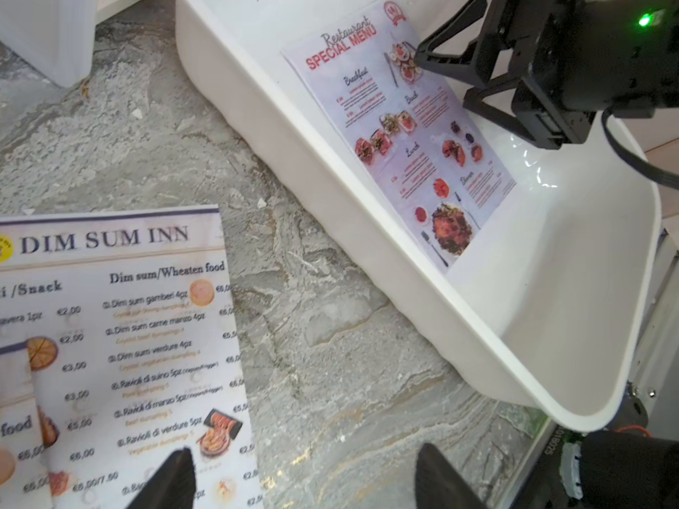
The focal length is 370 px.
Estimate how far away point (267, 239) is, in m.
0.227
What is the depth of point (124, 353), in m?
0.182
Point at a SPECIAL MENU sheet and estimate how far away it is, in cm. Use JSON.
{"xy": [391, 104], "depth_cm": 29.1}
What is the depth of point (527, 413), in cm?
28.3
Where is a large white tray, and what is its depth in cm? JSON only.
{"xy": [529, 314], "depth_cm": 29.4}
